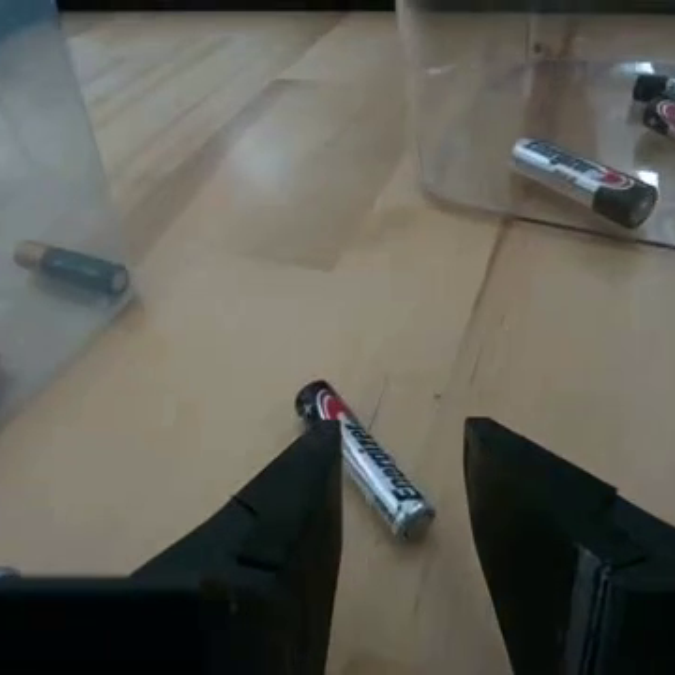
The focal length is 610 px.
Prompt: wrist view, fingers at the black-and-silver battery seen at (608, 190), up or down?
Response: up

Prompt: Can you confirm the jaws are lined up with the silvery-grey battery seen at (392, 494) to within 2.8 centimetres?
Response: Yes.

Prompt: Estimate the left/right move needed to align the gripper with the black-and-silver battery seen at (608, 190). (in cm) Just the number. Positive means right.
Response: 7.4

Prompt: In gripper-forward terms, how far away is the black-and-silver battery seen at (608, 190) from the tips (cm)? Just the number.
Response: 9.8

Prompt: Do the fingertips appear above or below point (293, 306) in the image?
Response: Below.

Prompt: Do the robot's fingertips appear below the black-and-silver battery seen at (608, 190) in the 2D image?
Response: Yes.

